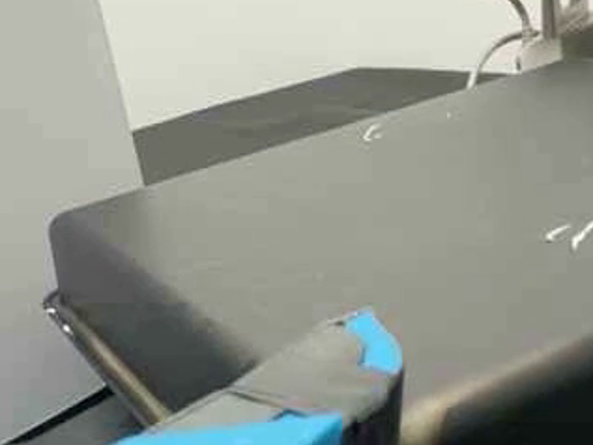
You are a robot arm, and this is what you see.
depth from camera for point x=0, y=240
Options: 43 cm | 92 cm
43 cm
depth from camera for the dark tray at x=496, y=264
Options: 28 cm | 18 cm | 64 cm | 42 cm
28 cm
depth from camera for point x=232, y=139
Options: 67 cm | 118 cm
118 cm
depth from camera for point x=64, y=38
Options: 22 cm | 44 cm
44 cm
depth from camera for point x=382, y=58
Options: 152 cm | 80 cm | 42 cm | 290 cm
152 cm
